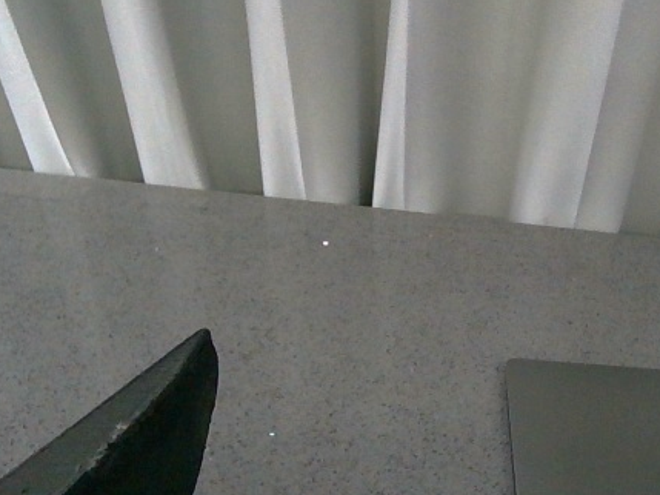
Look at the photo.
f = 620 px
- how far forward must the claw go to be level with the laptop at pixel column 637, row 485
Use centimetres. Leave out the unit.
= 18.2
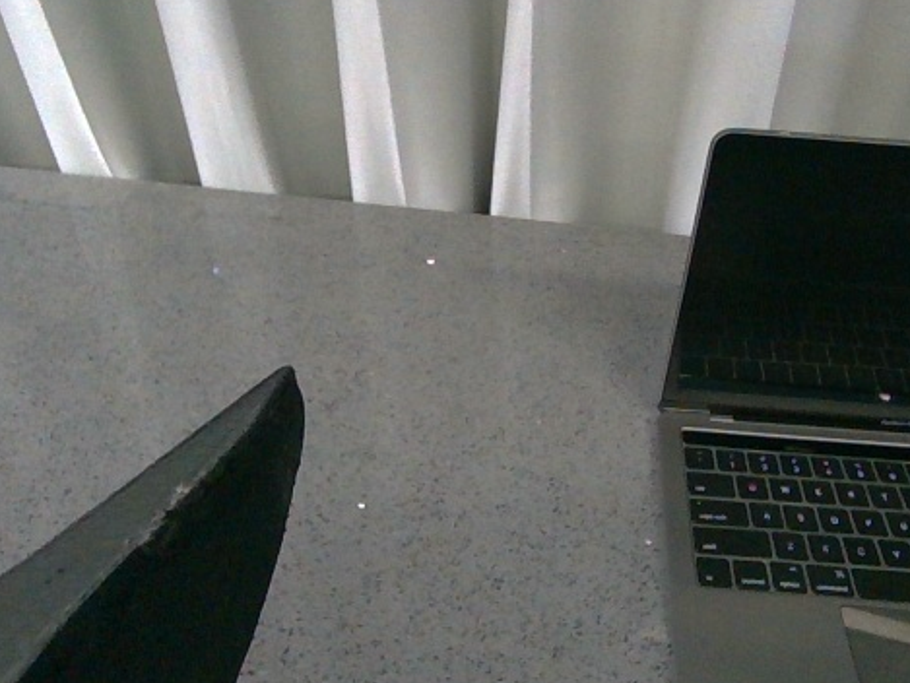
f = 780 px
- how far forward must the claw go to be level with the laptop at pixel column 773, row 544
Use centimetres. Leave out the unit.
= 19.4
